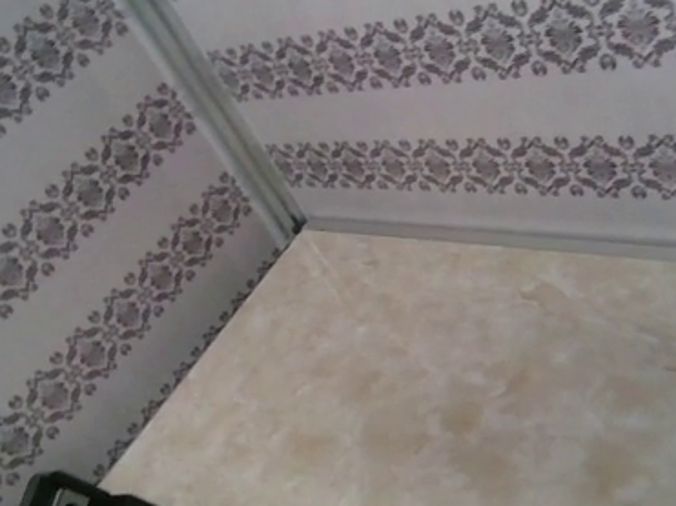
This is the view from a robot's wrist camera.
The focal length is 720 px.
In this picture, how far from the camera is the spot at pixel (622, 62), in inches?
~21.8 in
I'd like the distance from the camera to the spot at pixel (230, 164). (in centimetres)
~92.5 cm
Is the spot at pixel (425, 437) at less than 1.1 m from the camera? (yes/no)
yes
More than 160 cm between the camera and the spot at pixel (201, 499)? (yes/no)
no
